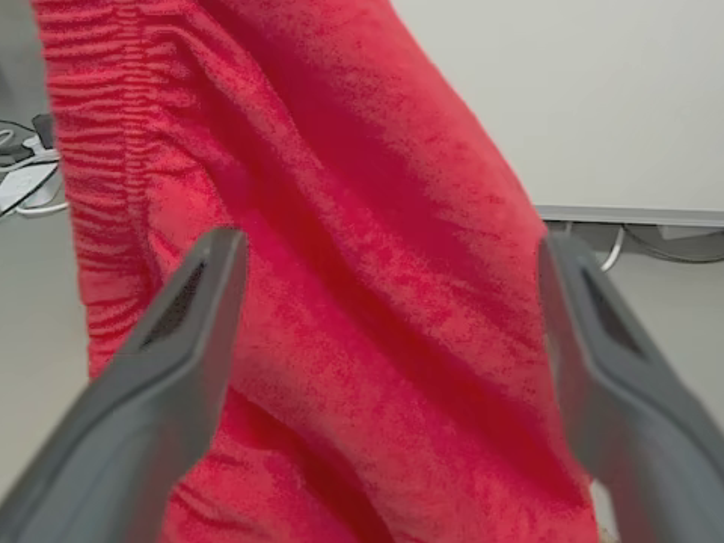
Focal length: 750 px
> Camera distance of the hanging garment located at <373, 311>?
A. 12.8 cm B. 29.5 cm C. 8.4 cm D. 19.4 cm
A
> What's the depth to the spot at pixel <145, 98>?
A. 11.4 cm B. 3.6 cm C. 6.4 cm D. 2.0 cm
A
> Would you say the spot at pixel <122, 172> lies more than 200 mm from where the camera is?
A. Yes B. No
B
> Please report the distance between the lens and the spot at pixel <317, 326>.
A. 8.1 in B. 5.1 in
B
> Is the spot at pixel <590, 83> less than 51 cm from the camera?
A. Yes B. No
B
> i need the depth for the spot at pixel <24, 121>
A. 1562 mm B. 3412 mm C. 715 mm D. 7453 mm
A
